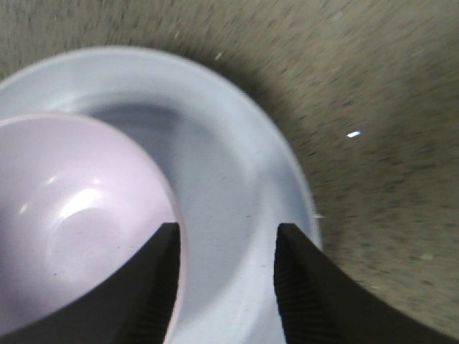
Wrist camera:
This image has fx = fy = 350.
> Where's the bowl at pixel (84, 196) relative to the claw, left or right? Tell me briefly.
Left for the bowl at pixel (84, 196).
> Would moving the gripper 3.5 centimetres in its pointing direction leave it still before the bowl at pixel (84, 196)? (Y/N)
Y.
